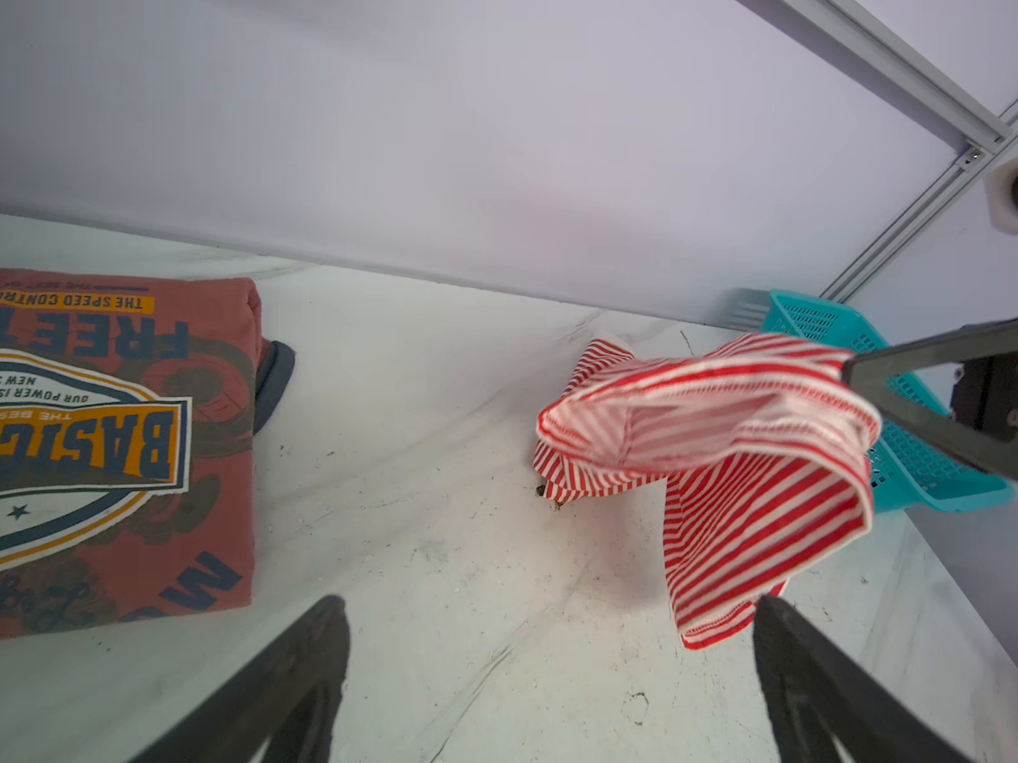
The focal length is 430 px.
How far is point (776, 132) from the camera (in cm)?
53.0
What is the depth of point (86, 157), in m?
0.379
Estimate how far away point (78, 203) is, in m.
0.403
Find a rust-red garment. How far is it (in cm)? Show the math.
Location: (105, 371)
Endpoints: (109, 276), (109, 622)
Span in pixels = 622 - 276 = 346 px
Physical span: about 21.1 cm
Depth = focal length * physical span / span in pixels = 430 * 21.1 / 346 = 26.2 cm
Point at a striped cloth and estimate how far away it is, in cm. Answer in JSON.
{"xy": [787, 485], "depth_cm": 22.4}
